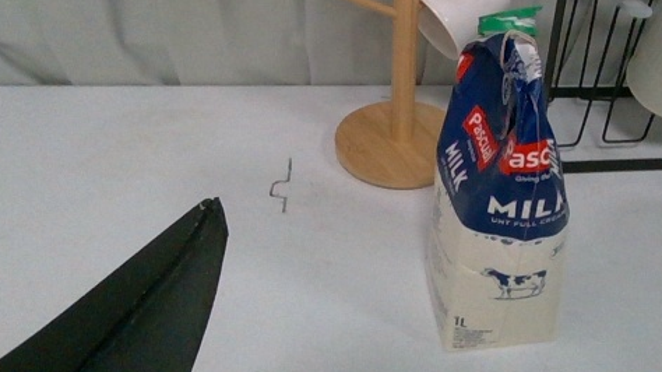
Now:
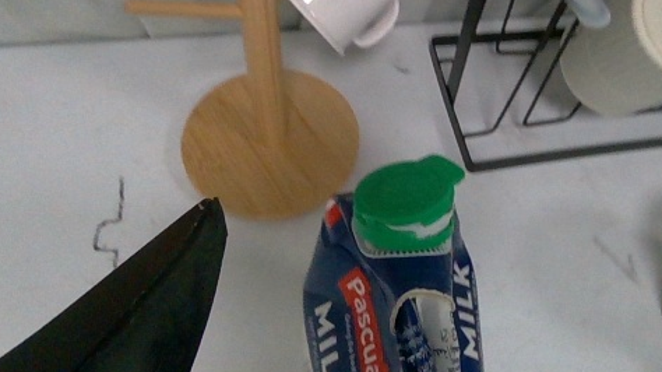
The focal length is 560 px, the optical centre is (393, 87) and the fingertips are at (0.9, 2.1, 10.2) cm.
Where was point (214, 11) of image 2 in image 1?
[380, 8]
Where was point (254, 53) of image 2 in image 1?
[399, 46]
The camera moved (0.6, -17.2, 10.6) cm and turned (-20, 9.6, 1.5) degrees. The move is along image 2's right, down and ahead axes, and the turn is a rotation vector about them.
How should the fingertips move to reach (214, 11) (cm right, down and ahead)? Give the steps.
In image 1: (380, 8)
Lens distortion: small
Corrected for the turn = (380, 8) rotated by (20, -9.6, -1.5) degrees = (271, -214)
Disparity in y = -214 - 11 = -225 px
Pixels from centre = -214 - 87 = -301 px
Depth = (focal length * move down - pixels from centre * move ahead) / disparity = (560 * (-17.2) - (-301) * 10.6) / (-225) = (-9632 - (-3190.6)) / (-225) = -6441.4 / (-225) = 28.6 cm
Right of the camera = (x - centre x) * depth / focal length = (214 - 393) * 28.6 / 560 = -9.1 cm
Down from the camera = (y - centre y) * depth / focal length = (11 - 87) * 28.6 / 560 = -3.9 cm
Offset = (right, down, depth) - fingertips = (-9.1, -3.9, 28.6) - (0.9, 2.1, 10.2) = (-10.0, -6.0, 18.4) cm
Between the fingers? no
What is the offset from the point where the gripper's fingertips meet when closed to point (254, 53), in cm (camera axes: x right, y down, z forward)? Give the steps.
In image 1: (399, 46)
Lens distortion: small
Corrected for the turn = (399, 46) rotated by (20, -9.6, -1.5) degrees = (296, -166)
Disparity in y = -166 - 53 = -219 px
Pixels from centre = -166 - 87 = -253 px
Depth = (focal length * move down - pixels from centre * move ahead) / disparity = (560 * (-17.2) - (-253) * 10.6) / (-219) = (-9632 - (-2681.8)) / (-219) = -6950.2 / (-219) = 31.7 cm
Right of the camera = (x - centre x) * depth / focal length = (254 - 393) * 31.7 / 560 = -7.9 cm
Down from the camera = (y - centre y) * depth / focal length = (53 - 87) * 31.7 / 560 = -1.9 cm
Offset = (right, down, depth) - fingertips = (-7.9, -1.9, 31.7) - (0.9, 2.1, 10.2) = (-8.8, -4.0, 21.5) cm
Between the fingers? no
